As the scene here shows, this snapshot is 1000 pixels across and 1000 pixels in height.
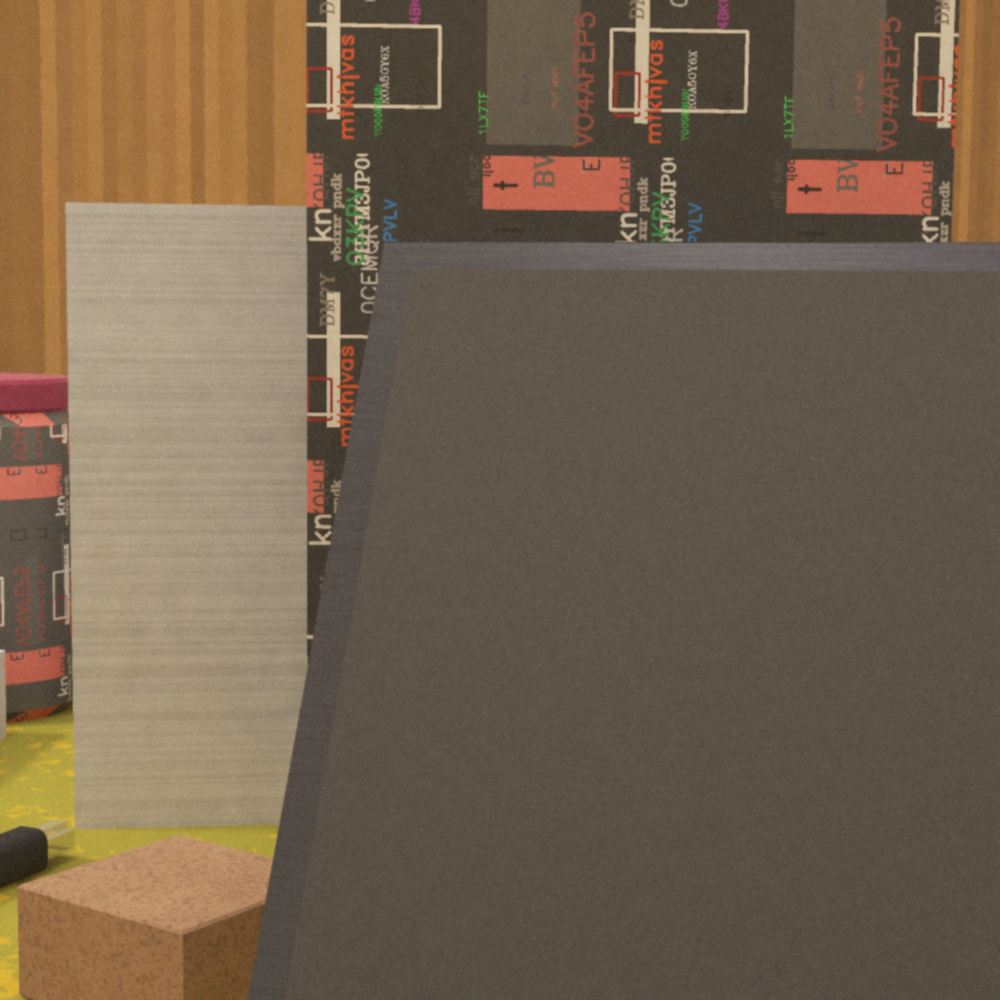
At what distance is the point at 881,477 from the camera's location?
0.431 meters

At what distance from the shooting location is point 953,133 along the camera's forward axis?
1.898 feet

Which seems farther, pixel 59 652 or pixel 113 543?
pixel 59 652

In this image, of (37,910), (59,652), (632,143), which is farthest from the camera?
(59,652)

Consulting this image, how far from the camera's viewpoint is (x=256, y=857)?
0.525 meters

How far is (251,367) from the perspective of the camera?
2.136 ft

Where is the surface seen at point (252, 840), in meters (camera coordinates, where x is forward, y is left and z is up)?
(0.650, 0.086, -0.119)

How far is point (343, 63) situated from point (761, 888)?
0.293m

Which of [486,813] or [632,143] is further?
[632,143]

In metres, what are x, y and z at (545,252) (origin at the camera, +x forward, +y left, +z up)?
(0.476, -0.012, 0.063)

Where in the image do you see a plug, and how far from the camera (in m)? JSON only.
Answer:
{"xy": [32, 849], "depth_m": 0.603}

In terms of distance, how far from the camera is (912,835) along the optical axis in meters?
0.398

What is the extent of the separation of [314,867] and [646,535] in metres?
0.109

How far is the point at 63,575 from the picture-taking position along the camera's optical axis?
0.831m

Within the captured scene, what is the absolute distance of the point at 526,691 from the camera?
431 millimetres

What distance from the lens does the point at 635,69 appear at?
22.52 inches

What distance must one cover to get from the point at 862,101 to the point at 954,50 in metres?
0.032

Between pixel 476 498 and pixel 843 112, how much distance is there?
0.205 meters
